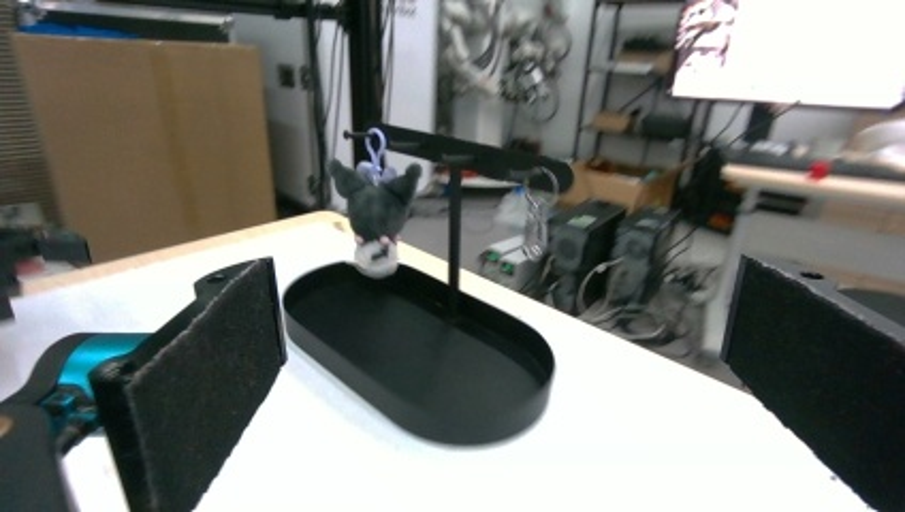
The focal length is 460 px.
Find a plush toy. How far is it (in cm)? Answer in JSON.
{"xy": [378, 197], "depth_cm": 47.6}
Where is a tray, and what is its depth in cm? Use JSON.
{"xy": [451, 372], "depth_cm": 42.5}
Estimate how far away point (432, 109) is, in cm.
289.1
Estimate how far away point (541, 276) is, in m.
1.776
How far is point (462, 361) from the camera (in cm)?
43.8
